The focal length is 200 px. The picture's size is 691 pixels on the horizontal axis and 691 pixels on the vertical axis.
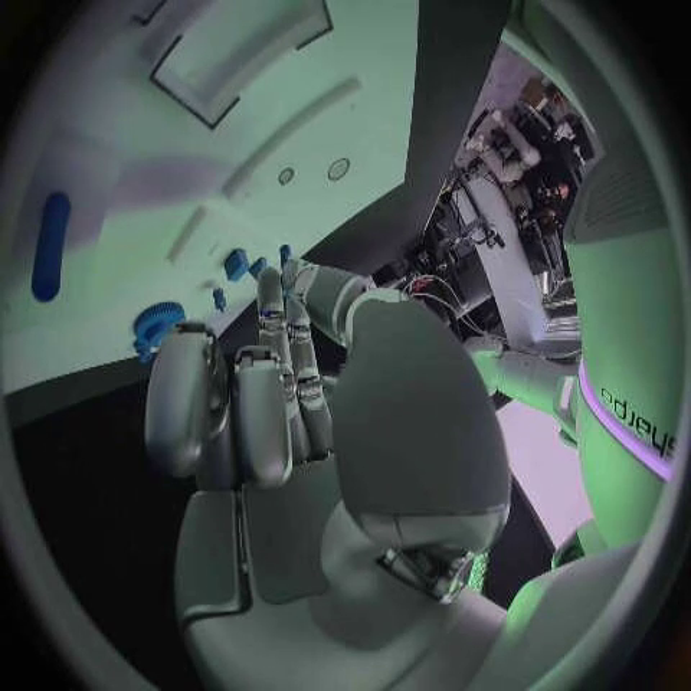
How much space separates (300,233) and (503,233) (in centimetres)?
304.2

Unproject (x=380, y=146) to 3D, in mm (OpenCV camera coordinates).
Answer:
(38, -151, 144)

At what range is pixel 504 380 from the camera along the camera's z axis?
35.1 cm

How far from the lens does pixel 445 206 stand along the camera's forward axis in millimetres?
1325

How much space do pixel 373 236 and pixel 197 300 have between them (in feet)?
1.039

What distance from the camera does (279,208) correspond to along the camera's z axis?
15.4cm

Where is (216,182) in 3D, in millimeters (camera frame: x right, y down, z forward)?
(-83, -87, 96)

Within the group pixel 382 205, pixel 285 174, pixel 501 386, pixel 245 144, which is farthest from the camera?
pixel 501 386

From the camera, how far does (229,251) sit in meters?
0.159

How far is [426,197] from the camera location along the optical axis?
0.309m

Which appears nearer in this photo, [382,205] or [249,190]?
[249,190]

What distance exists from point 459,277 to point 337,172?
58.06 inches

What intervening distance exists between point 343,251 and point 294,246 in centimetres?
13.6

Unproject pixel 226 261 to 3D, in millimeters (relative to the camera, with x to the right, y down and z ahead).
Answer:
(-111, -65, 163)

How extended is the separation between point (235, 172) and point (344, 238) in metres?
0.223

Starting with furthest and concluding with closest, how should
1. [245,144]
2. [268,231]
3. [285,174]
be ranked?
1. [268,231]
2. [285,174]
3. [245,144]

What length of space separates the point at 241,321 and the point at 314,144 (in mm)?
304

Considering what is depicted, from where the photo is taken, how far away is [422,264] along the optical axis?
1.972 feet

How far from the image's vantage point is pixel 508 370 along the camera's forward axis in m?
0.343

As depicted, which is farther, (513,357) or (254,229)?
(513,357)

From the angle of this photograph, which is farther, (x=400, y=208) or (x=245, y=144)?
(x=400, y=208)

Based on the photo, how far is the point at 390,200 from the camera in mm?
260

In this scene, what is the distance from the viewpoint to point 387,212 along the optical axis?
29.4cm
